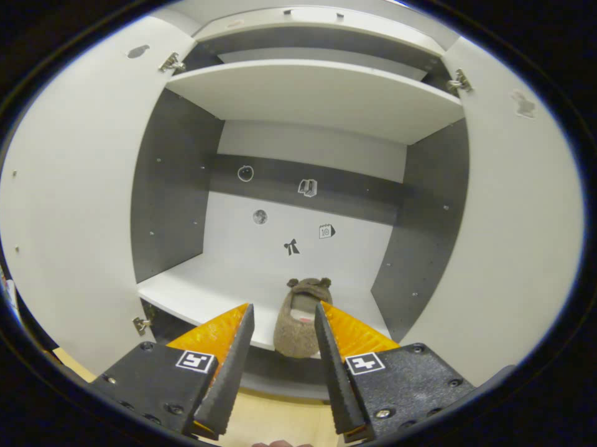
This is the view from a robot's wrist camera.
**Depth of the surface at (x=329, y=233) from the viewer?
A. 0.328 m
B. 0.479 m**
B. 0.479 m

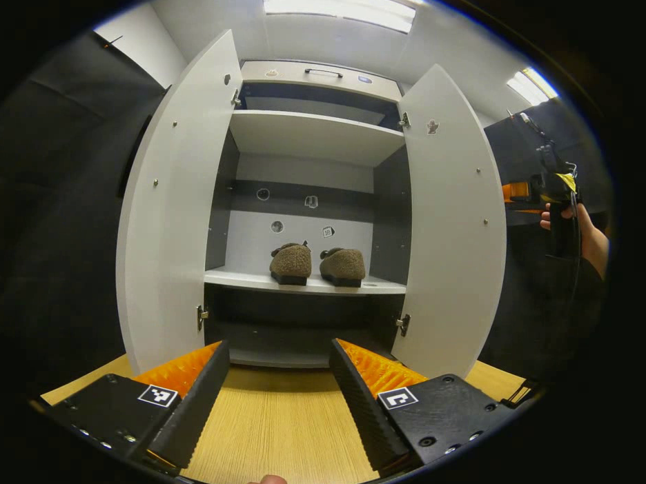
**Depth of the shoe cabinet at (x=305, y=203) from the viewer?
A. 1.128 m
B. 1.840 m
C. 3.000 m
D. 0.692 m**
D. 0.692 m

